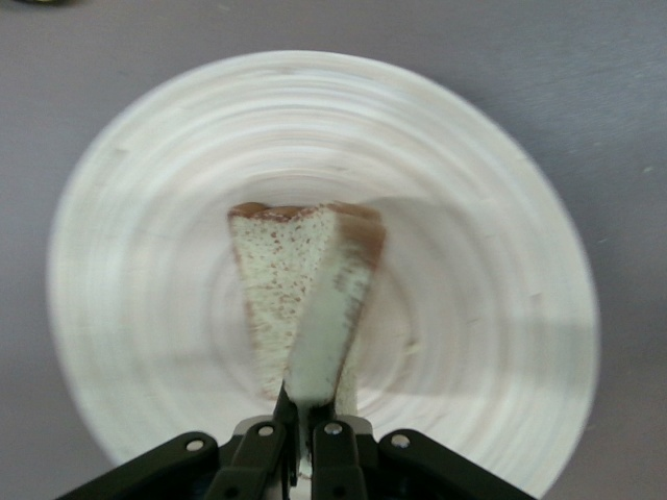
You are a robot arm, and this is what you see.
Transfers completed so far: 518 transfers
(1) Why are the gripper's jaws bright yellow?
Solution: They are black, not yellow.
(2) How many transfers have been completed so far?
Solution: 518 transfers.
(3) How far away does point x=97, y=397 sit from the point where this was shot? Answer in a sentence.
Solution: That's 264 mm.
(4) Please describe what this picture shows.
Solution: A black gripper is holding a piece of bread above another piece that lies on a round, whitish plate with a swirled pattern, set on a grey surface.
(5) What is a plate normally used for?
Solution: A plate is normally used for holding or serving food.
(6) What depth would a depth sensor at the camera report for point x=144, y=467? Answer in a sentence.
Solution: The camera is 100 mm from point x=144, y=467.
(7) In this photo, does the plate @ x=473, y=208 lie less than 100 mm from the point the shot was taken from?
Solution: nope
